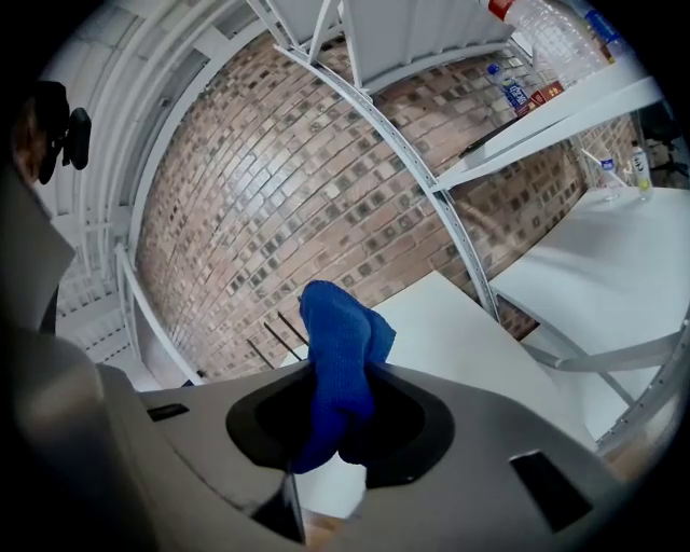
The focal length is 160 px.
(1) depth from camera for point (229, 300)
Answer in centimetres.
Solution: About 83.1 centimetres.
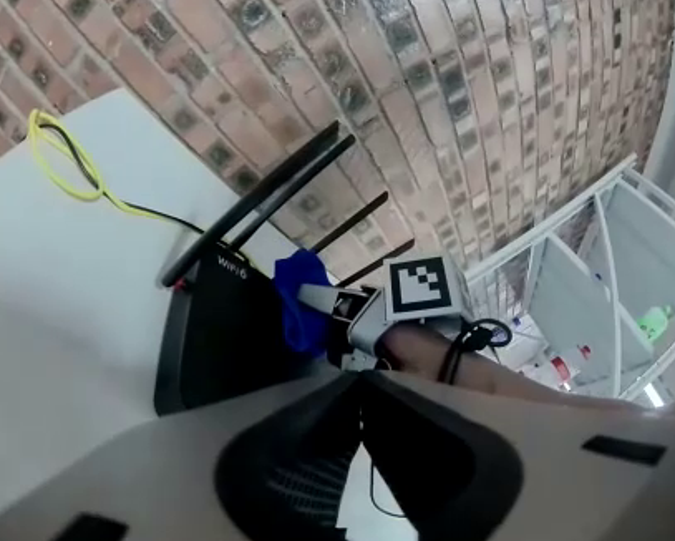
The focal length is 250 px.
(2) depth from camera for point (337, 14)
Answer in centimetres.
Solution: About 26.7 centimetres.
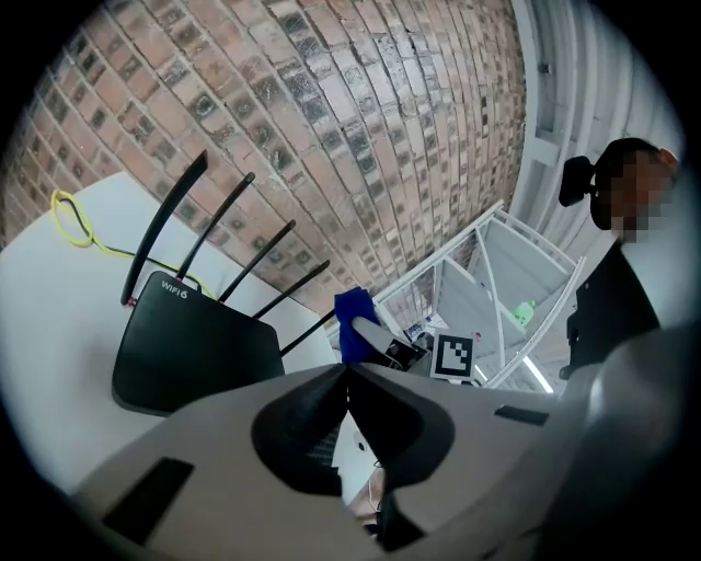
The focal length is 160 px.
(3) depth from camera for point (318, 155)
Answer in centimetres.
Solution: About 35.0 centimetres.
